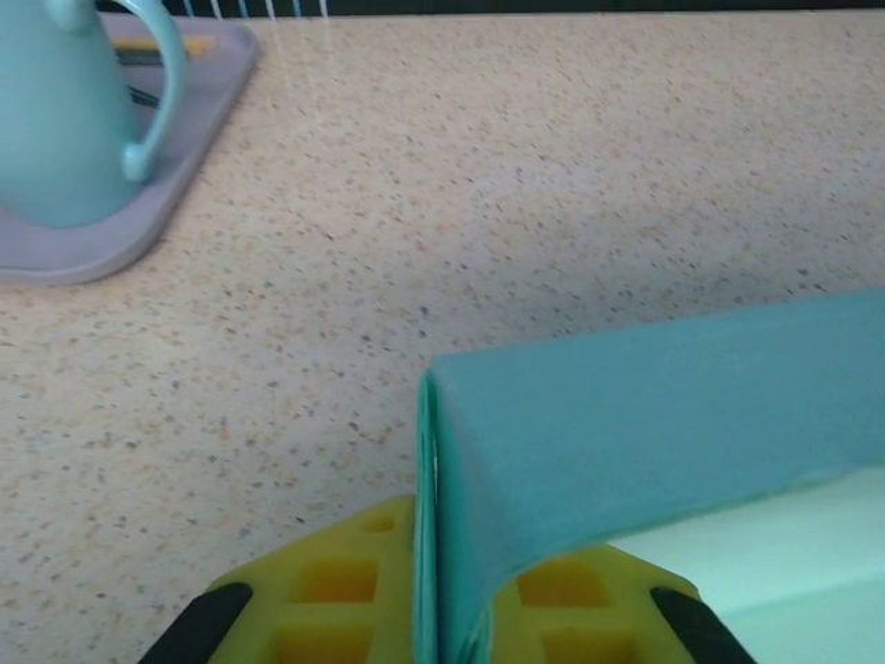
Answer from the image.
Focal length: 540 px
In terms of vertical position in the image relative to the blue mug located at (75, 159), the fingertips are further down.
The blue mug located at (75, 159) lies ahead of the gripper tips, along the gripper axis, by 156 mm.
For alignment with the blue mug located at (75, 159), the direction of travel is left.
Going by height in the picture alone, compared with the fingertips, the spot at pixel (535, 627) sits lower.
